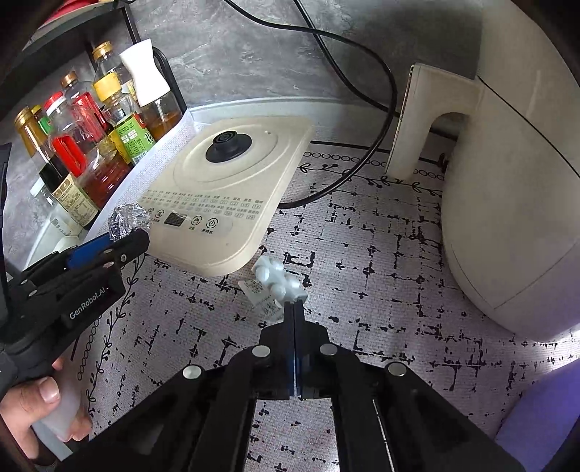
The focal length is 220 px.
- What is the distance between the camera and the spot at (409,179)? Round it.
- 21 cm.
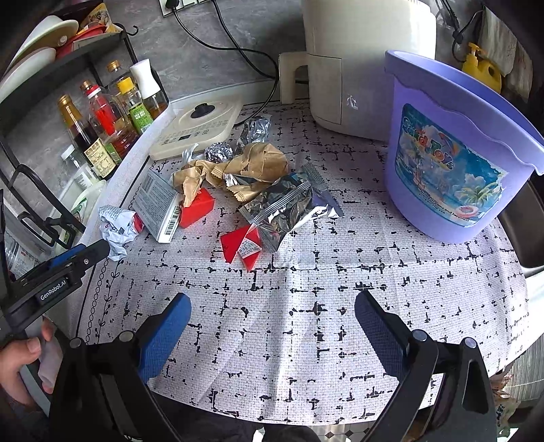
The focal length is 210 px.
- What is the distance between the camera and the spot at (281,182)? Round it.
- 22 cm.
